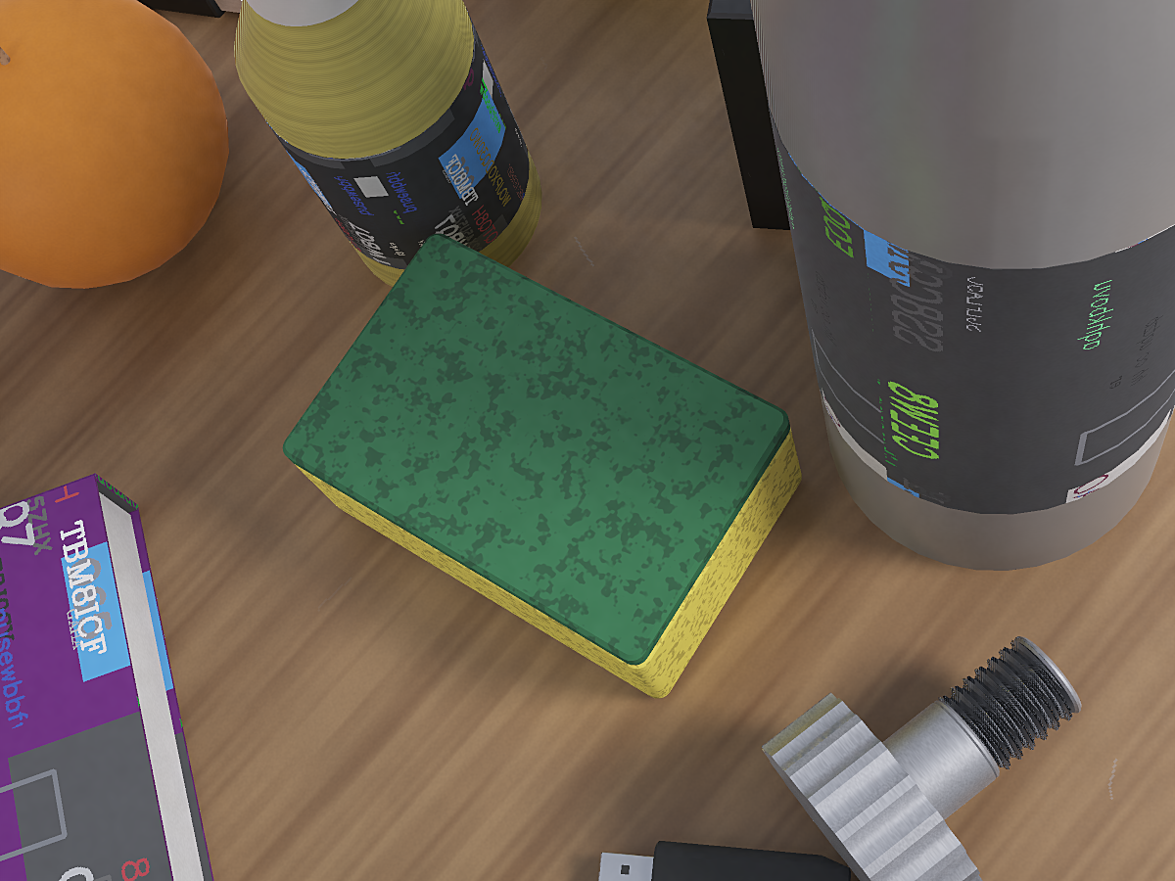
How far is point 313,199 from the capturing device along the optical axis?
0.451m

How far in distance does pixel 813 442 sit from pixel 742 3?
4.28 inches

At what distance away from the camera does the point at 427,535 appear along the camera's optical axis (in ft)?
1.205

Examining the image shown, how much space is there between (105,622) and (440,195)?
0.125 metres

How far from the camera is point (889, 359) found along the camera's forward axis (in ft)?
0.948

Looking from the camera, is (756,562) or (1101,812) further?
(756,562)

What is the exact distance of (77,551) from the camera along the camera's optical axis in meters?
0.399

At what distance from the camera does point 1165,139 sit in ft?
0.706

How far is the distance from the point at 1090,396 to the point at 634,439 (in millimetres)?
107

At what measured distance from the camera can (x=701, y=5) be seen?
449 mm

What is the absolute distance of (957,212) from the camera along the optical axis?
0.231 m

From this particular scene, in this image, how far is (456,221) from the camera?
40.2cm

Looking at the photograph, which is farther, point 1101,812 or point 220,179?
point 220,179

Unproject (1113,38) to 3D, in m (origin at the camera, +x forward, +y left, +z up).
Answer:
(0.199, -0.062, 0.047)

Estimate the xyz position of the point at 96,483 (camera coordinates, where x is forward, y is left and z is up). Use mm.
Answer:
(405, 117, -10)

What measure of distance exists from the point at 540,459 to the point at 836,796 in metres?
0.098

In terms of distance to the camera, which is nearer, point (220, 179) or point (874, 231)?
point (874, 231)

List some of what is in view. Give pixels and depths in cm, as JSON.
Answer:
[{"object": "sponge", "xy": [550, 460], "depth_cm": 36.8}]
